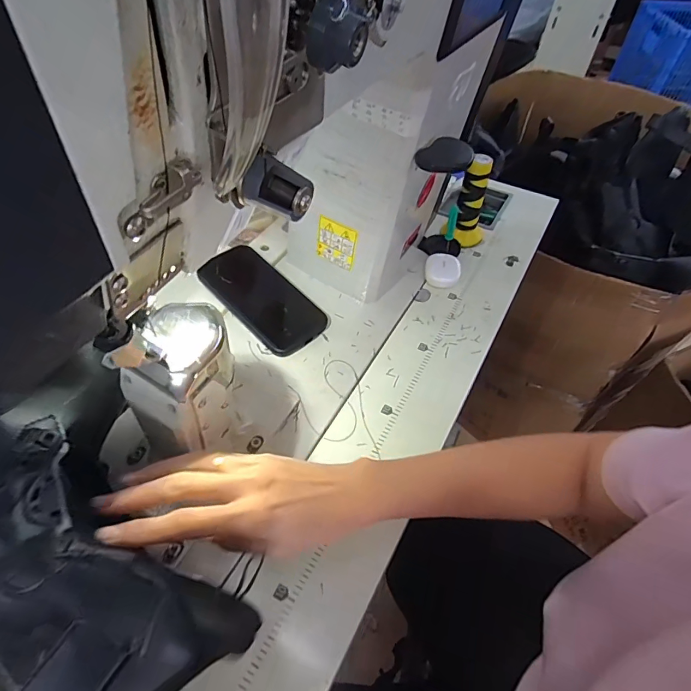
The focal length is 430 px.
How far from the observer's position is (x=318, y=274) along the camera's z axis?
574 mm

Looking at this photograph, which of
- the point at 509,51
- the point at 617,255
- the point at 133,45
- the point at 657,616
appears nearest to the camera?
the point at 133,45

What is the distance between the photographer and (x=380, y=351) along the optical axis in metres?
0.52

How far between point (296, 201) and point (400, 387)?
13.30 inches

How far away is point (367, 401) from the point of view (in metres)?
0.48

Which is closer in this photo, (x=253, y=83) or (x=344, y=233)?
(x=253, y=83)

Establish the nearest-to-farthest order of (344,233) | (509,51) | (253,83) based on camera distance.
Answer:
(253,83) < (344,233) < (509,51)

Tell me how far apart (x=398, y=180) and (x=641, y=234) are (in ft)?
1.87

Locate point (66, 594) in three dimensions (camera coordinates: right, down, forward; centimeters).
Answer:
(-12.7, 11.3, 19.7)

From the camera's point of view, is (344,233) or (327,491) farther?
(344,233)

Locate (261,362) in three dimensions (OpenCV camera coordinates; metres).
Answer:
(-0.095, 0.019, 0.488)

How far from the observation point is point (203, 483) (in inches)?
11.27

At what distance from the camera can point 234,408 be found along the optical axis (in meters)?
0.44

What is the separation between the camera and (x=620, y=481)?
320 mm

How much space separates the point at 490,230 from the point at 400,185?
11.66 inches

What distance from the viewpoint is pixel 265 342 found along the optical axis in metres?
0.50

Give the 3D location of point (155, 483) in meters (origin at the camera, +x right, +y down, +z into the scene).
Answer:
(-0.124, 0.090, 0.284)

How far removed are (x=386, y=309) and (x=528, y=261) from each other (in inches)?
9.09

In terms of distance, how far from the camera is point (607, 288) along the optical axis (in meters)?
0.71

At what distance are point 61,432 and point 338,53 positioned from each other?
283 mm

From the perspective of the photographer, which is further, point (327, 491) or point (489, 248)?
point (489, 248)

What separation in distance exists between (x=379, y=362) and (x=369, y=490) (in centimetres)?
20.5

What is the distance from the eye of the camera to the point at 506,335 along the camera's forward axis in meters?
0.89
